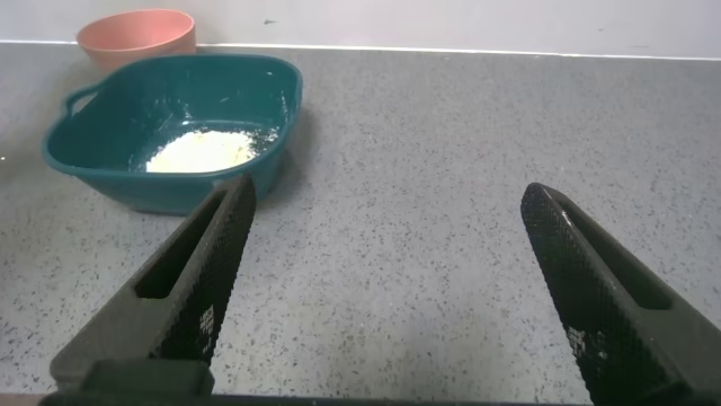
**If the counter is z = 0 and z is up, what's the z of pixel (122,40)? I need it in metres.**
0.046 m

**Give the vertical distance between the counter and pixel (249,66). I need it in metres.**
0.072 m

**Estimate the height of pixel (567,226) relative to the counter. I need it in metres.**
0.189 m

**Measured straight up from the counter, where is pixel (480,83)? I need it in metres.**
0.000 m

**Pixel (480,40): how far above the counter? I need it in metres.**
0.021 m

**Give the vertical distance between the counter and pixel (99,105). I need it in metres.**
0.069 m

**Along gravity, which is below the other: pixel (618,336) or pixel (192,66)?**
Pixel (192,66)

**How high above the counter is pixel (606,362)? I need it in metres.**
0.183 m

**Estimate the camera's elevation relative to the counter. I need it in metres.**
0.260 m

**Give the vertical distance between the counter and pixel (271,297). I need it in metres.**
0.000 m

